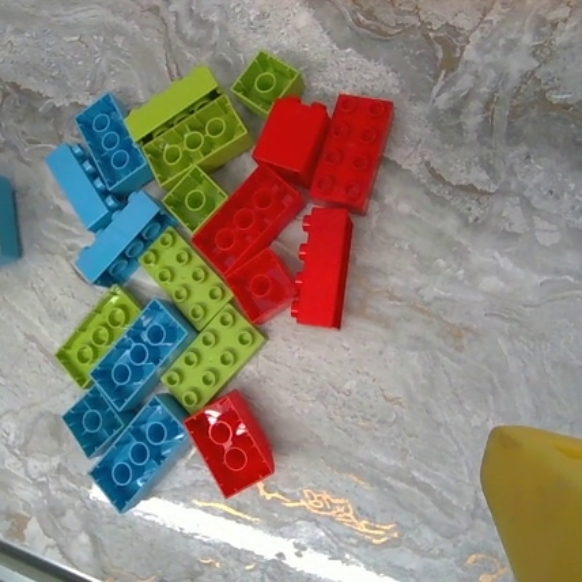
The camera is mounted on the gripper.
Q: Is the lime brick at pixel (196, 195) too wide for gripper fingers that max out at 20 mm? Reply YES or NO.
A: YES
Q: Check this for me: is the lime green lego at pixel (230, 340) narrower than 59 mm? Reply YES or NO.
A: YES
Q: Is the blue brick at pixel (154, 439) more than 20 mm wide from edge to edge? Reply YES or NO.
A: YES
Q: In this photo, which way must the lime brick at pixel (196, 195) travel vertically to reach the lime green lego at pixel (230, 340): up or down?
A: Down
